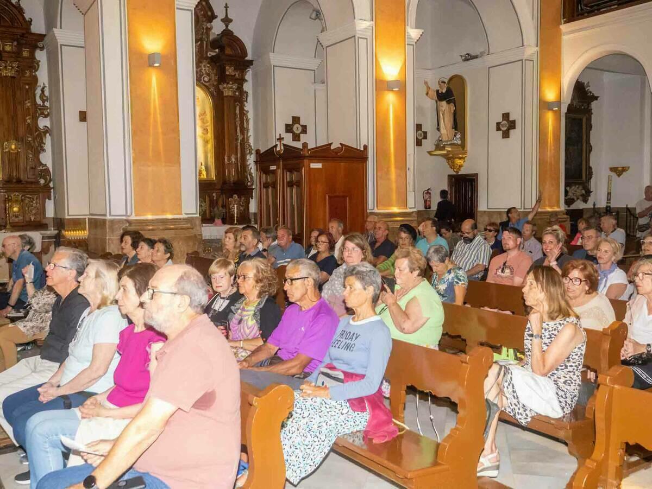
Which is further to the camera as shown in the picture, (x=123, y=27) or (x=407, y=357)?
(x=123, y=27)

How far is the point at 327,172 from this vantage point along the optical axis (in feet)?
31.8

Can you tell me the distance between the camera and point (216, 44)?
43.2ft

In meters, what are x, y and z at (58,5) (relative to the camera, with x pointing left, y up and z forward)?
(4.46, 4.00, 10.74)

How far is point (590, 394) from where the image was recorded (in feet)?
12.4

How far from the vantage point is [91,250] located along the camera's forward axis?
851 cm

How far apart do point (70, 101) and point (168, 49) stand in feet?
12.0

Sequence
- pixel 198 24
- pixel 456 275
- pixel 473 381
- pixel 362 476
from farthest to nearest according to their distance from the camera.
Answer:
pixel 198 24 > pixel 456 275 > pixel 362 476 > pixel 473 381

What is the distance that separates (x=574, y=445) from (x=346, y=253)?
2390 millimetres

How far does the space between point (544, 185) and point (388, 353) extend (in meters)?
10.4

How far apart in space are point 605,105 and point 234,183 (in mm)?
10129

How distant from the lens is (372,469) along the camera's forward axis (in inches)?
120

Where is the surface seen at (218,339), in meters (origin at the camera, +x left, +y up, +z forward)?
(0.40, -0.35, 2.38)

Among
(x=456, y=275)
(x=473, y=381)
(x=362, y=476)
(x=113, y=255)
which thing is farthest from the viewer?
(x=113, y=255)

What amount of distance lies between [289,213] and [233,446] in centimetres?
771

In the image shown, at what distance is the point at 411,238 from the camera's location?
7.41 m

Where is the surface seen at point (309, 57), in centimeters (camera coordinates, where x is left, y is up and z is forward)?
(35, 394, 1354)

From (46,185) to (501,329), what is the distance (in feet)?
32.2

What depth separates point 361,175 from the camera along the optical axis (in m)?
9.96

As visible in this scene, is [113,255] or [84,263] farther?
[113,255]

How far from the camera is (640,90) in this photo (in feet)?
53.3

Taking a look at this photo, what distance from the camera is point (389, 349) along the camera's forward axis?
3234mm

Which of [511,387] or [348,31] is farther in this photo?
[348,31]
